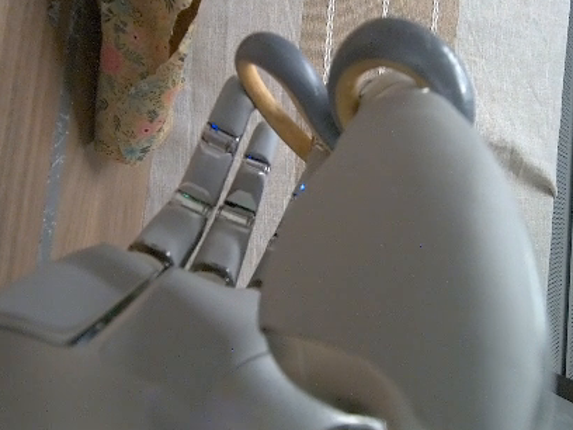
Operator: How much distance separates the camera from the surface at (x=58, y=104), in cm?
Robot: ~27.2 centimeters
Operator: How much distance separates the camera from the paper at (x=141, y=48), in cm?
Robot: ~28.4 centimeters
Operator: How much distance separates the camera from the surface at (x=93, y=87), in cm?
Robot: ~32.5 centimeters
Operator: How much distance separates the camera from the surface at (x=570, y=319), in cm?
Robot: ~116.3 centimeters
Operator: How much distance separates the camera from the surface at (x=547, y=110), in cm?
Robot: ~64.1 centimeters
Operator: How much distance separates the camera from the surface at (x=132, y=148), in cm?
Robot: ~33.8 centimeters
